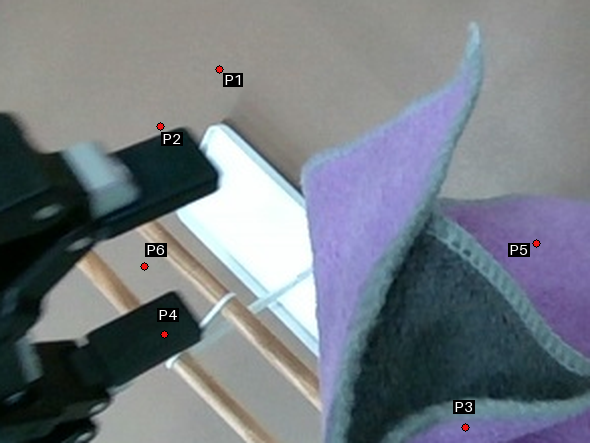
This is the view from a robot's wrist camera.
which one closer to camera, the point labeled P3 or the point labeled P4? The point labeled P3.
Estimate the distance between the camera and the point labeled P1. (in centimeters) Roughly 58.6 centimetres.
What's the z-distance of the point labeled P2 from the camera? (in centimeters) Roughly 65.0 centimetres.
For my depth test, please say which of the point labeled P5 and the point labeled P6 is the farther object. The point labeled P6.
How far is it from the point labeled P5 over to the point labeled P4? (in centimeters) Roughly 16.8 centimetres.
